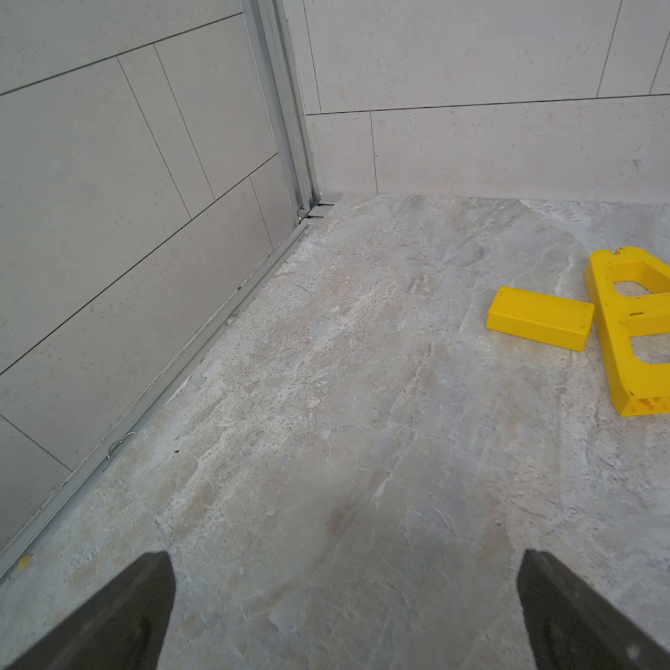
What is the current distance between the fingertips and the smaller yellow block at <550, 319>, in inches? No need to be exact.
8 inches
